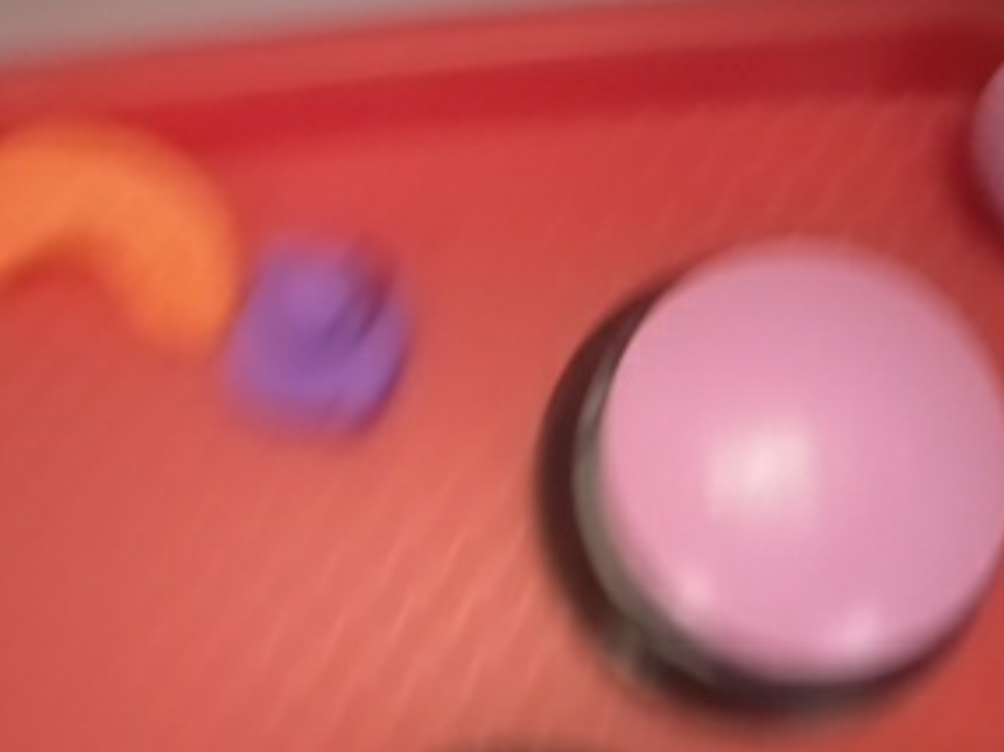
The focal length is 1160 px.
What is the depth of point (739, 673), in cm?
18.9
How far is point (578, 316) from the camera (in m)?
0.230
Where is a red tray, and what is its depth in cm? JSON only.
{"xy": [89, 645], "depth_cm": 20.8}
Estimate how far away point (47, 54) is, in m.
0.221
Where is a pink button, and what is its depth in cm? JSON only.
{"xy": [806, 424], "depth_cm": 19.0}
